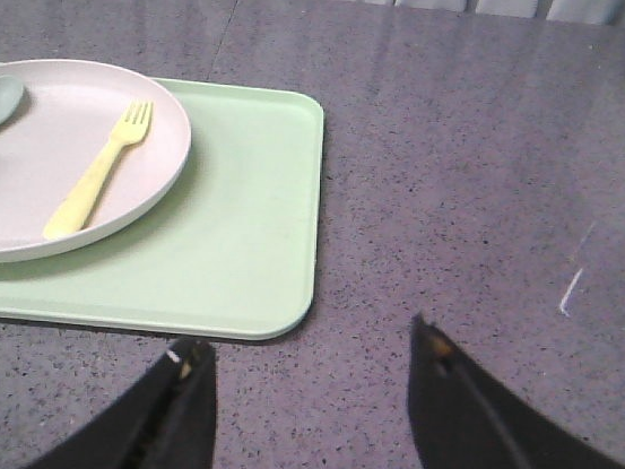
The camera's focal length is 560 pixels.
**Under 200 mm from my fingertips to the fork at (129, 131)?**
no

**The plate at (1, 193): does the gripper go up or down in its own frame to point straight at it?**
down

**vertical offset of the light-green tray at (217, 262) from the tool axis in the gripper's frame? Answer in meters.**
down 0.082 m

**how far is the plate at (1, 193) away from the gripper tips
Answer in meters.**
0.353 m

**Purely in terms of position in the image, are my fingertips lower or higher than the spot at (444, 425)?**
higher

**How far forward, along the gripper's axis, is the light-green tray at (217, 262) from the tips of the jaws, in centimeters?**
23.2 cm

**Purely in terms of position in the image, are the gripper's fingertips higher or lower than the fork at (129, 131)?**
lower

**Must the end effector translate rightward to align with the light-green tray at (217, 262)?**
no

